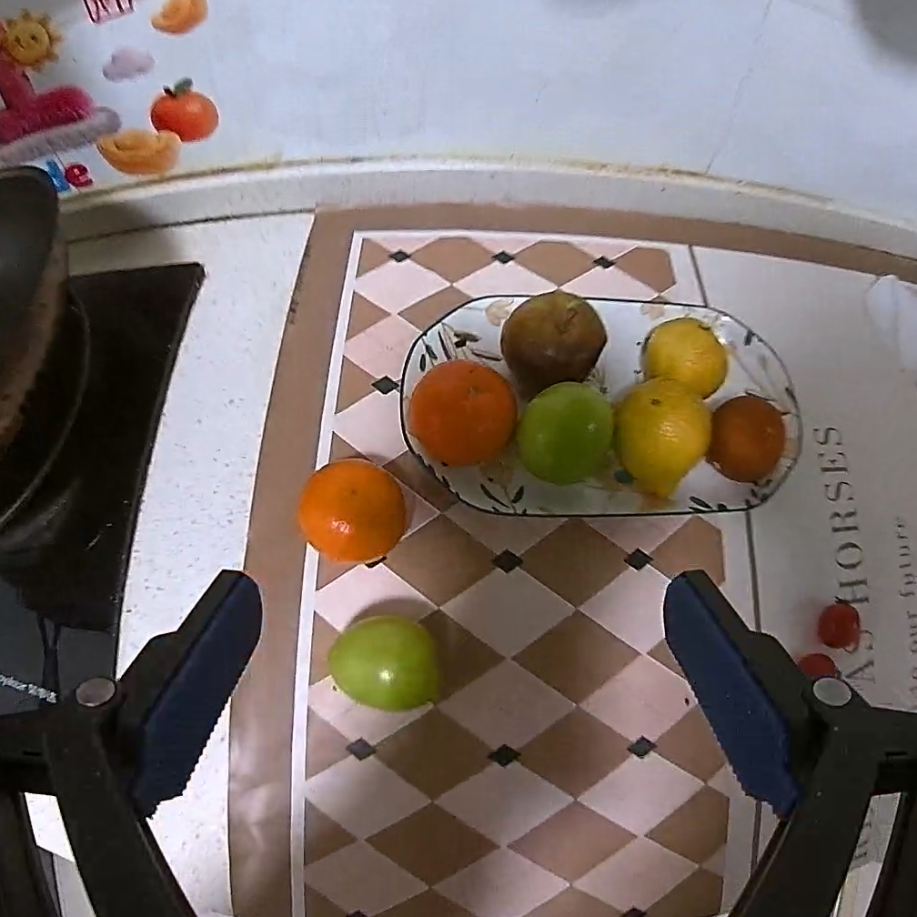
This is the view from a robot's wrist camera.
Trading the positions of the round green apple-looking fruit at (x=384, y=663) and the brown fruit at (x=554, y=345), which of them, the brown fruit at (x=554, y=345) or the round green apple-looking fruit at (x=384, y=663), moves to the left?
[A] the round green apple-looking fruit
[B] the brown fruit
[B]
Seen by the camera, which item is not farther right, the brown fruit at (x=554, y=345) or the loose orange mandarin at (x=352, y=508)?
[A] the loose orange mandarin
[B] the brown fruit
[A]
